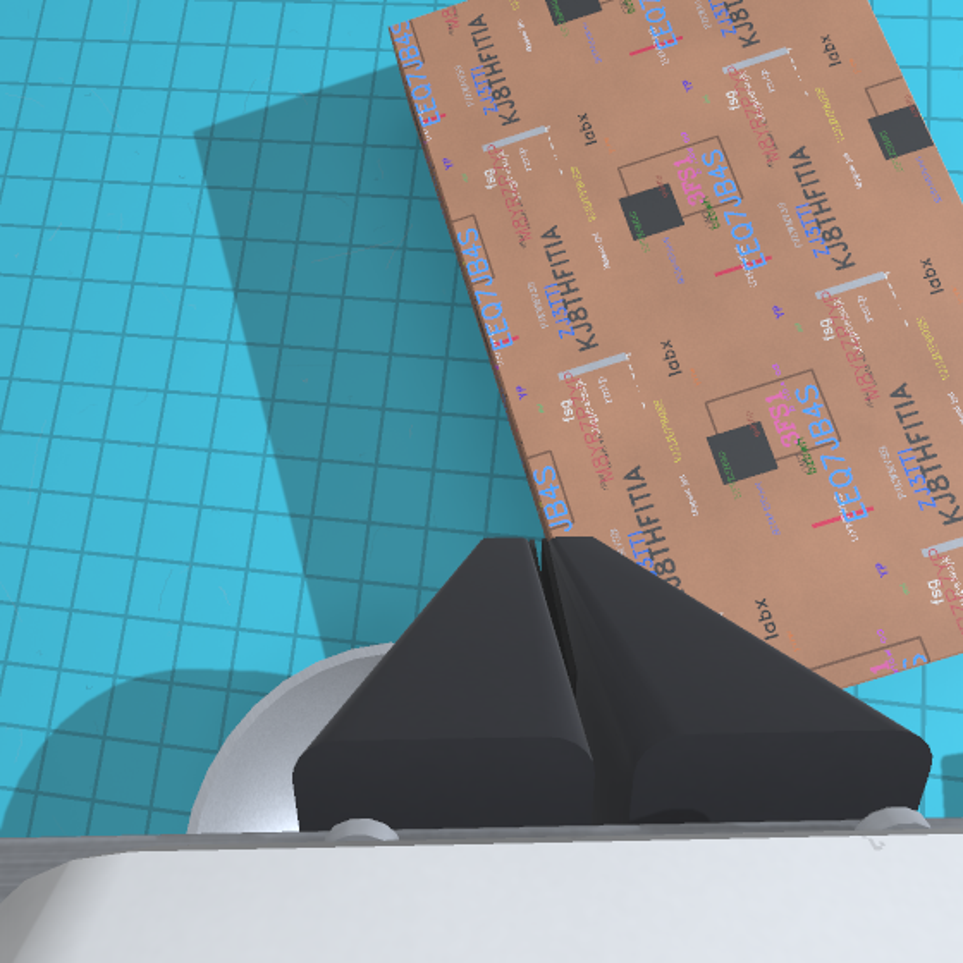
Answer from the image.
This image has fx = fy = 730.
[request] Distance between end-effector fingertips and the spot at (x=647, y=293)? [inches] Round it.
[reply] 6 inches
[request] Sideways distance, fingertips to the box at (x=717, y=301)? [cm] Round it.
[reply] Right by 7 centimeters
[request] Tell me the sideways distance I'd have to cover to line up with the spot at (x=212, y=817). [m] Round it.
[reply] Left by 0.09 meters
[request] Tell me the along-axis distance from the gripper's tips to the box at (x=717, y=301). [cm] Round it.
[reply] 13 centimeters
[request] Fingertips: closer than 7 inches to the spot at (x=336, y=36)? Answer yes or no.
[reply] No
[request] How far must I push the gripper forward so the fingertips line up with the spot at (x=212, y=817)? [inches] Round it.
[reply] 3 inches
